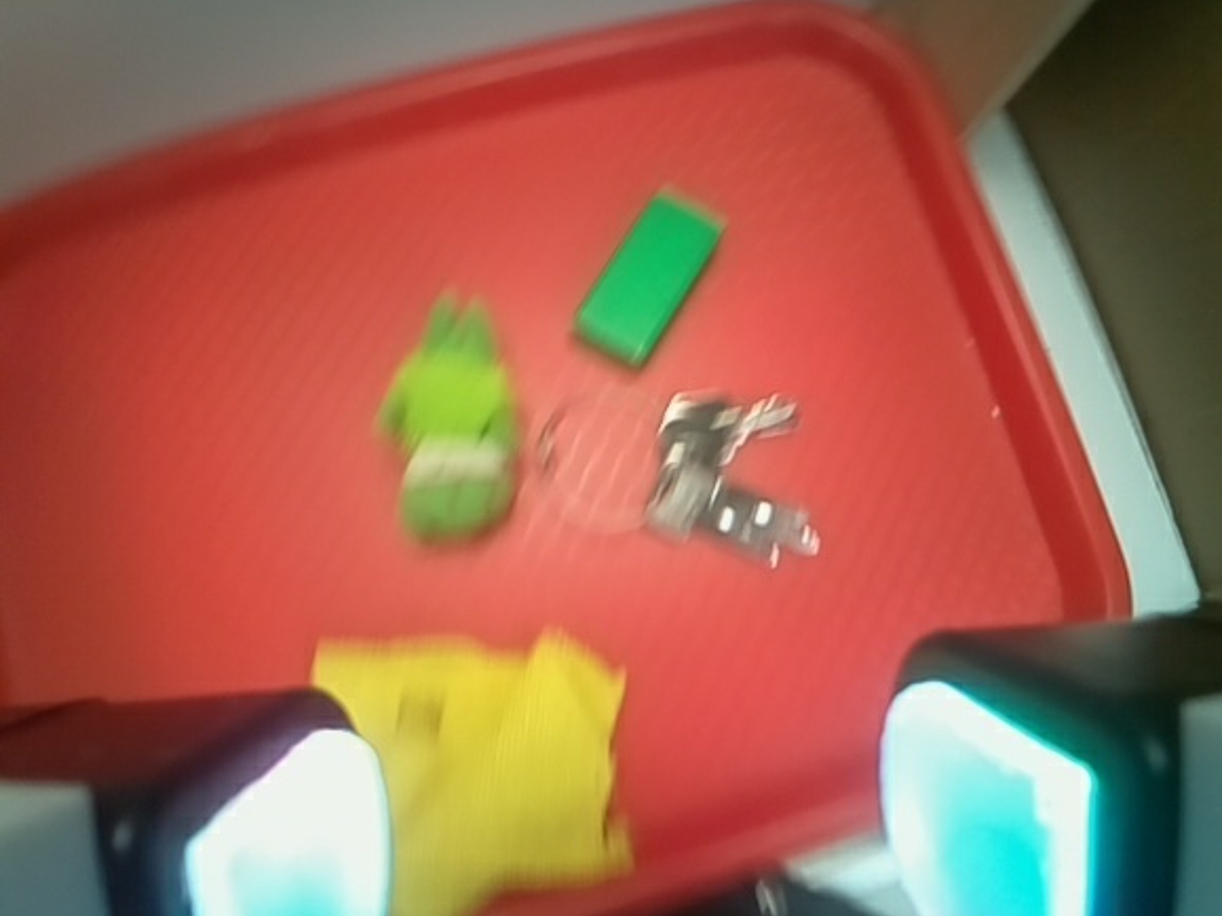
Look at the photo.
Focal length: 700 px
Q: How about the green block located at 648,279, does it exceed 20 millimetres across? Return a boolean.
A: true
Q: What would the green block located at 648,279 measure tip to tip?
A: 66 millimetres
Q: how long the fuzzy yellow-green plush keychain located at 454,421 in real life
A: 72 millimetres
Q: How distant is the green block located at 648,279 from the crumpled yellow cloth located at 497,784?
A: 180 millimetres
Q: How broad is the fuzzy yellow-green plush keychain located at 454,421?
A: 43 millimetres
